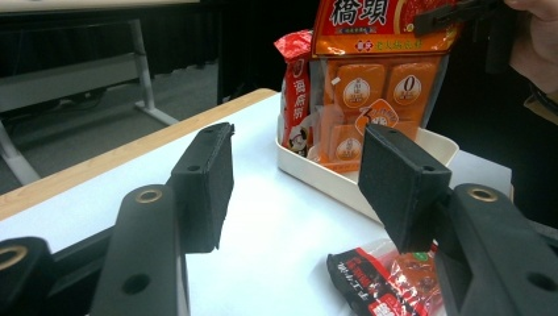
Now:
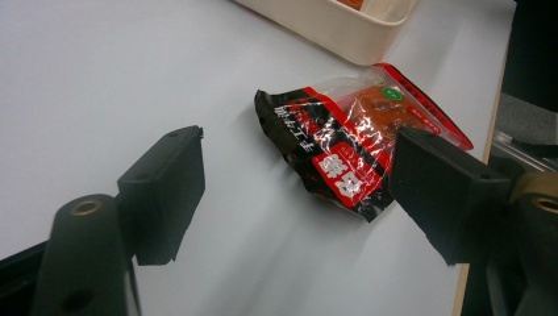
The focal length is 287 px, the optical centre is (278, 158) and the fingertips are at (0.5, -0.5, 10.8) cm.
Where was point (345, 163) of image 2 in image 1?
[392, 311]
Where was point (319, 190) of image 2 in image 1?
out of view
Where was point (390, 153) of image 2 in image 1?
[424, 304]
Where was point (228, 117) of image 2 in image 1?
[306, 271]
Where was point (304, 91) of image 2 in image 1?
[356, 251]
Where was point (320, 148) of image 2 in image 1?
[373, 297]
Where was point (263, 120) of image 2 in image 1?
[333, 276]
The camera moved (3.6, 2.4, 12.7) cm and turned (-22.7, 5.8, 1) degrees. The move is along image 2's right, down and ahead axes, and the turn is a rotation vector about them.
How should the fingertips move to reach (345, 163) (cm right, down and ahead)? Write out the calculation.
Match in image 1: (392, 311)
Lens distortion: small, but the parallax is too slight for a reliable depth
Depth by eye ~ 19.8 cm
Right of the camera = (x - centre x) * depth / focal length = (345 - 278) * 19.8 / 287 = 4.6 cm
Down from the camera = (y - centre y) * depth / focal length = (163 - 158) * 19.8 / 287 = 0.3 cm
Offset = (right, down, depth) - fingertips = (4.6, 0.3, 19.8) - (0.5, -0.5, 10.8) = (4.1, 0.8, 9.0) cm
Between the fingers? no
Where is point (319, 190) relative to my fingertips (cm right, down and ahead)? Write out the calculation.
Match in image 1: out of view, so can't triangulate
Depth by eye ~ 18.5 cm
Right of the camera = (x - centre x) * depth / focal length = (319 - 278) * 18.5 / 287 = 2.6 cm
Down from the camera = (y - centre y) * depth / focal length = (190 - 158) * 18.5 / 287 = 2.1 cm
Offset = (right, down, depth) - fingertips = (2.6, 2.1, 18.5) - (0.5, -0.5, 10.8) = (2.1, 2.6, 7.7) cm
Between the fingers? no
